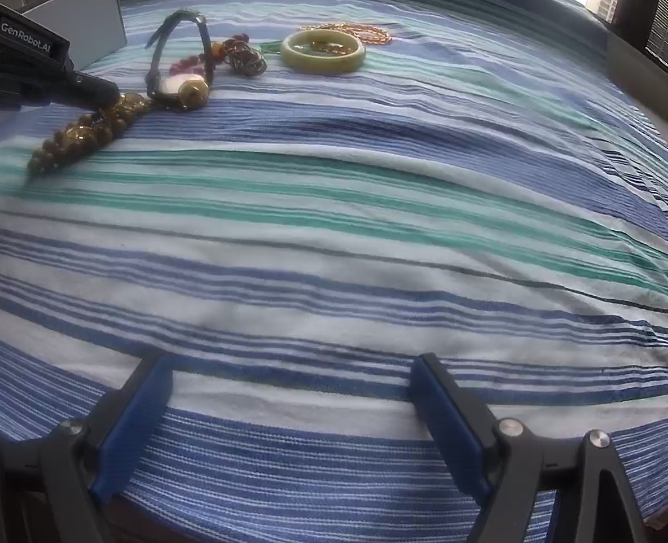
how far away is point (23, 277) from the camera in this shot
12.0cm
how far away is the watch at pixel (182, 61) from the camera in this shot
25.3cm
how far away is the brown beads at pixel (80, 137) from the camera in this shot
17.3cm
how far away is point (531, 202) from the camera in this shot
19.3cm
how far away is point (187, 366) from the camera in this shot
11.5cm
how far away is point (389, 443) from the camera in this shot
10.9cm
